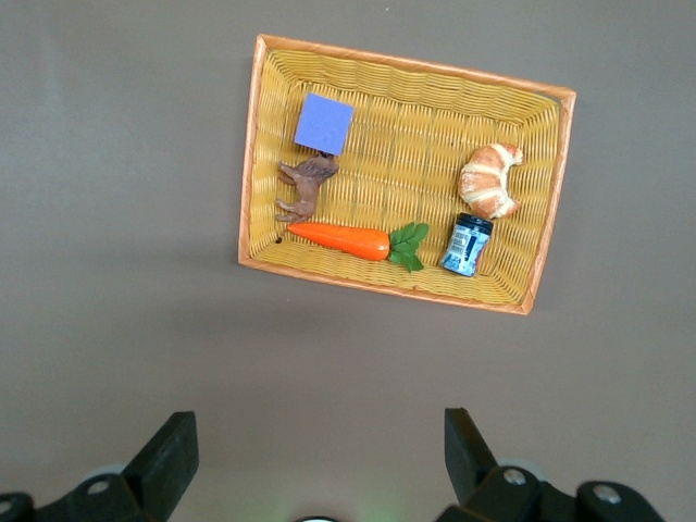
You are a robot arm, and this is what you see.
Tell me how far it is between the surface at (514, 276) and the surface at (101, 38).
64.6 cm
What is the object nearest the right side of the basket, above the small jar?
A croissant
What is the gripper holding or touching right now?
Nothing
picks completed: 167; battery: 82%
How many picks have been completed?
167 picks
depth from camera for the surface at (457, 458)
13.1 cm
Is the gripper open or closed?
Open
